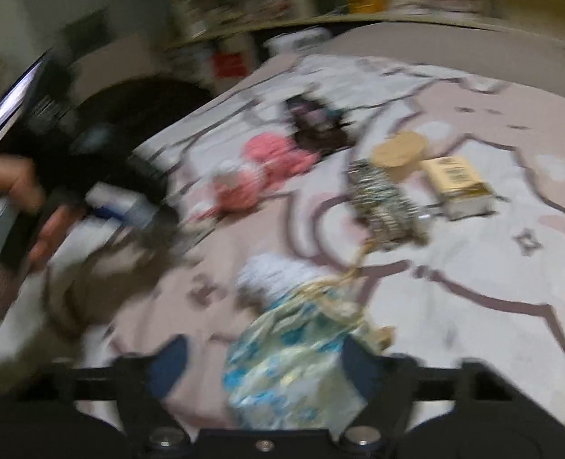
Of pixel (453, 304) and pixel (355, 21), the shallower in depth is pixel (453, 304).
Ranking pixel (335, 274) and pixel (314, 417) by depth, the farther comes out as pixel (335, 274).
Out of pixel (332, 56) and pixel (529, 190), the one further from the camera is pixel (332, 56).
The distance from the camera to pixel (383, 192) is 29.6 centimetres.
